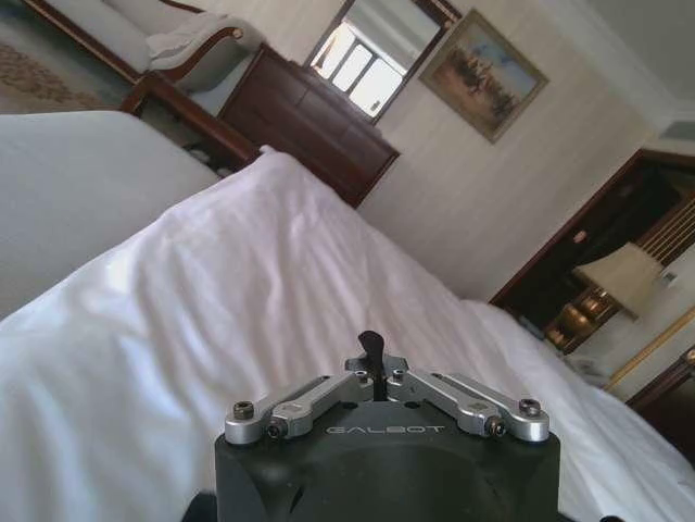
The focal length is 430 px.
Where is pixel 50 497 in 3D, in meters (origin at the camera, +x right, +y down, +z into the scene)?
(-0.181, 0.139, 0.256)

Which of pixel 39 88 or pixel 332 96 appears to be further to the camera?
pixel 332 96

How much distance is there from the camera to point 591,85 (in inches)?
129.90

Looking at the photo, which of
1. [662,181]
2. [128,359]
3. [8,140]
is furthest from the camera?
[662,181]

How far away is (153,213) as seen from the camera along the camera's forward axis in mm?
990

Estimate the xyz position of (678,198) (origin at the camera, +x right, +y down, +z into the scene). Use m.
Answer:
(2.344, -0.489, 3.043)

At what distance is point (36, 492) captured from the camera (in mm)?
253

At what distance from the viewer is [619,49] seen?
10.522ft

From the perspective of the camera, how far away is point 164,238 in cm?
62.6

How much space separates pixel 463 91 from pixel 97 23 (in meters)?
2.490

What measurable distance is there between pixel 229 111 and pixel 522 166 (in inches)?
91.79

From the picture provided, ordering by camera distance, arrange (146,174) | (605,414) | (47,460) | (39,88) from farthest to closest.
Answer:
(39,88)
(605,414)
(146,174)
(47,460)

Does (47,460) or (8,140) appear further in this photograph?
(8,140)

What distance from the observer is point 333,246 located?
3.467 ft

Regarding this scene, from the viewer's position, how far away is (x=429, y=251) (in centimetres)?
375.8

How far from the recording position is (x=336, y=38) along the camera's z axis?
312.8 centimetres

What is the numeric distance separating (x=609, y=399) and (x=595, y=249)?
2.010m

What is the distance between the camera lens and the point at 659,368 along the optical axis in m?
2.195

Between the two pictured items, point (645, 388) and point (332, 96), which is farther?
point (332, 96)

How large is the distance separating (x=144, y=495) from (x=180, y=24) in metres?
3.459

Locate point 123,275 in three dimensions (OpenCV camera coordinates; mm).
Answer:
(-260, 10, 488)

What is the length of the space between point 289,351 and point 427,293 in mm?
858

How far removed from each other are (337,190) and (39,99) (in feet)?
5.825
